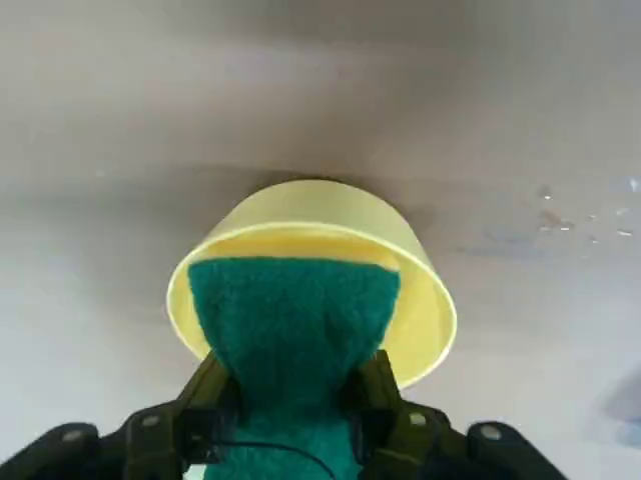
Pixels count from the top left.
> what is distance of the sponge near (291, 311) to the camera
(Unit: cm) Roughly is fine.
12 cm
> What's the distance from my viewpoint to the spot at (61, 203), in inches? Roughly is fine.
7 in
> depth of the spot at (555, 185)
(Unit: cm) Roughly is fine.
16 cm
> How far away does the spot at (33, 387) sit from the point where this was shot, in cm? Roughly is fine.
31 cm
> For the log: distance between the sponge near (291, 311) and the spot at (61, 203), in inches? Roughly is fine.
5 in
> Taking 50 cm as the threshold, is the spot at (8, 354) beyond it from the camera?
Nope
